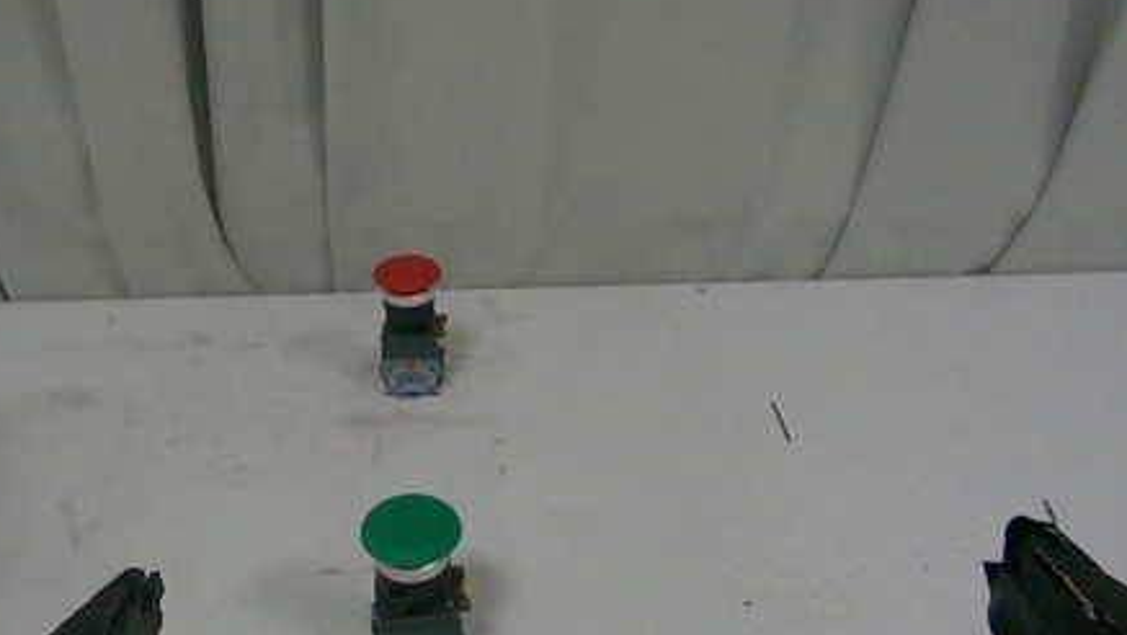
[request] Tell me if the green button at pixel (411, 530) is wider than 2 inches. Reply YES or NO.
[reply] NO
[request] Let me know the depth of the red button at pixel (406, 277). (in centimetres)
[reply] 56.0
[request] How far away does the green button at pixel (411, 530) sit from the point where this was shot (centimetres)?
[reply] 40.9
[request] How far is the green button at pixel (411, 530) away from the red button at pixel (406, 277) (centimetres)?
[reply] 18.7
